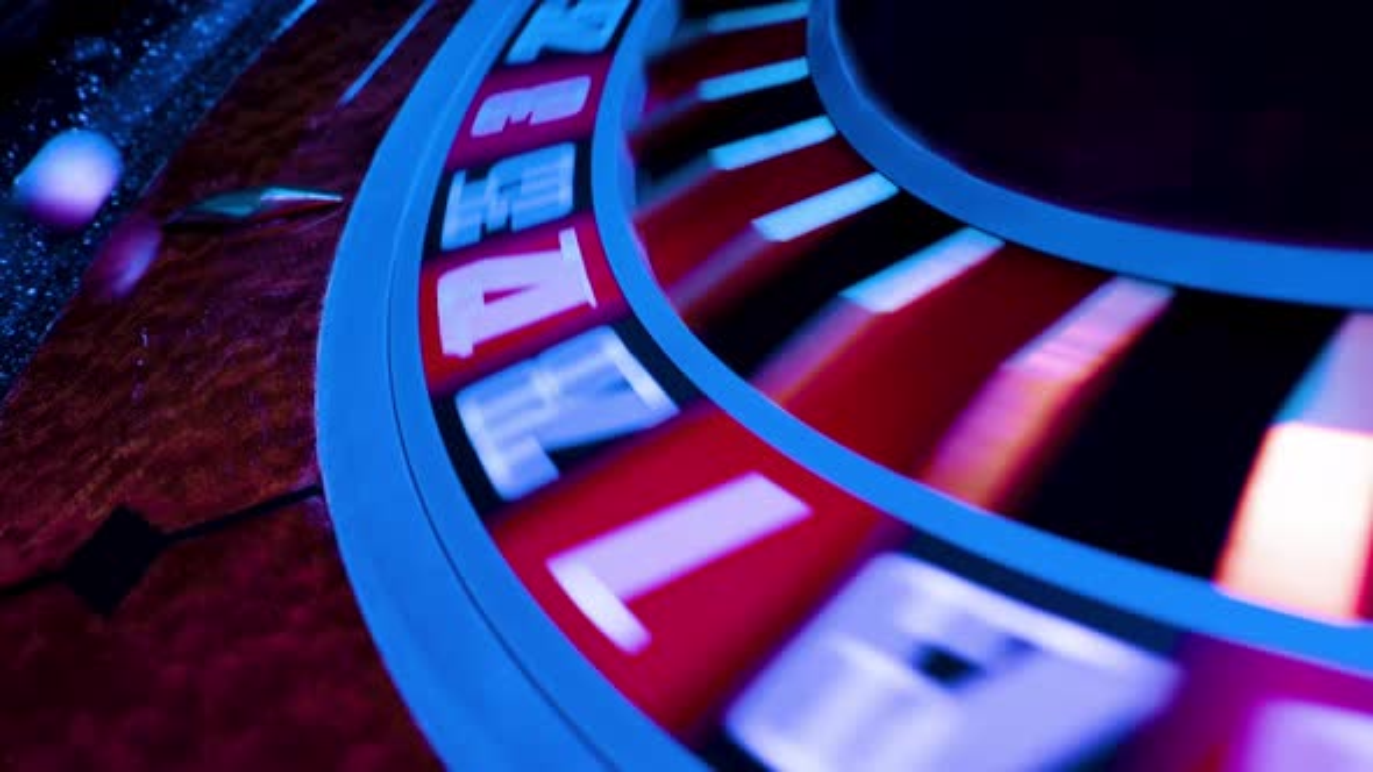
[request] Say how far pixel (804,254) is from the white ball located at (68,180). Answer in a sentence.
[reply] In the real scene, pixel (804,254) and the white ball located at (68,180) are separated by 141 mm, point to point.
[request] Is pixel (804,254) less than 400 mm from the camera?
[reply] yes
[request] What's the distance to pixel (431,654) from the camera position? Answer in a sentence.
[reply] The estimated depth of pixel (431,654) from the camera is 179 mm.
